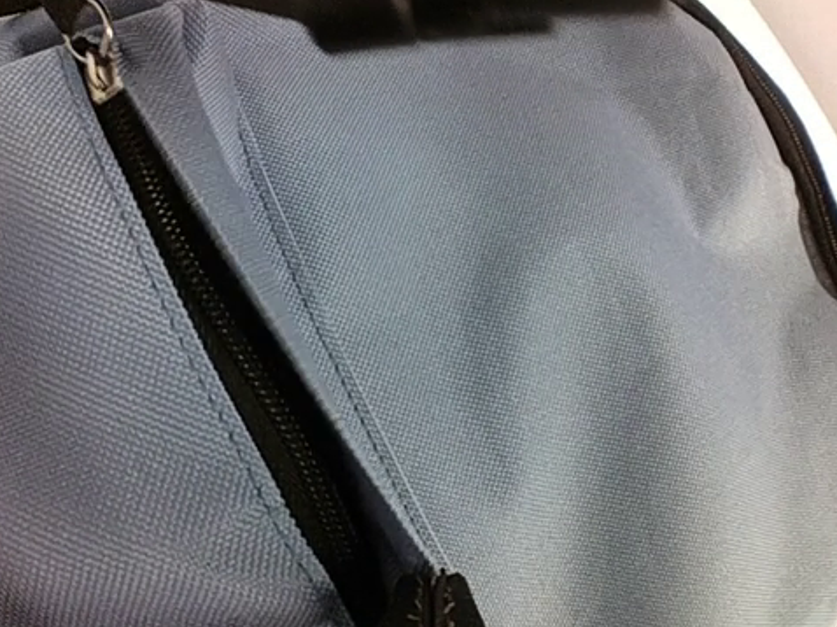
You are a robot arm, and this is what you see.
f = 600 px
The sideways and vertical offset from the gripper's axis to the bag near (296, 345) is 0.03 m to the left and 0.03 m up.
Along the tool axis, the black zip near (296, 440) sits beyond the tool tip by 0.02 m.
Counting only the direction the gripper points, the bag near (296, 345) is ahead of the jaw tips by 0.03 m.
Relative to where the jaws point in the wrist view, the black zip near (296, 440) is 0.02 m up.
